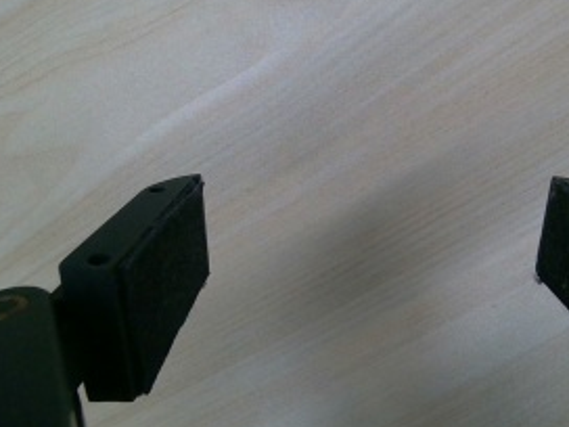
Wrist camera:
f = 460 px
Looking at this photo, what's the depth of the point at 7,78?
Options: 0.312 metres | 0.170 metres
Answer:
0.170 metres
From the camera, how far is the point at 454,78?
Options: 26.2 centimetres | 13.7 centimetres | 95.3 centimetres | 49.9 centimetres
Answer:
13.7 centimetres
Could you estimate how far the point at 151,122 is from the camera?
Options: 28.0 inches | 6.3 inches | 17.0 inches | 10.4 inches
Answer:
6.3 inches
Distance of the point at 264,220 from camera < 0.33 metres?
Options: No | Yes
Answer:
Yes
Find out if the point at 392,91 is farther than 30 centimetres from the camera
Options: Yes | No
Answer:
No
